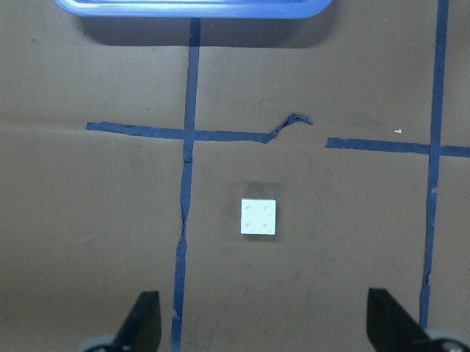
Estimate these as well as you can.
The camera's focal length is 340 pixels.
(1) how far is the white block away from the gripper tips
(in inches)
Solution: 6.2
